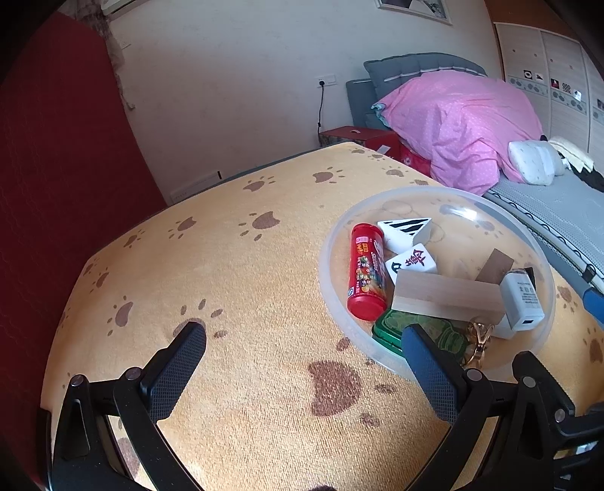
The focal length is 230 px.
[INFO] the wooden block at pixel (x=424, y=294) camera range: 0.143 metres
[INFO] grip width for the red tube: 0.029 metres
[INFO] camera-to-red tube distance: 0.159 metres
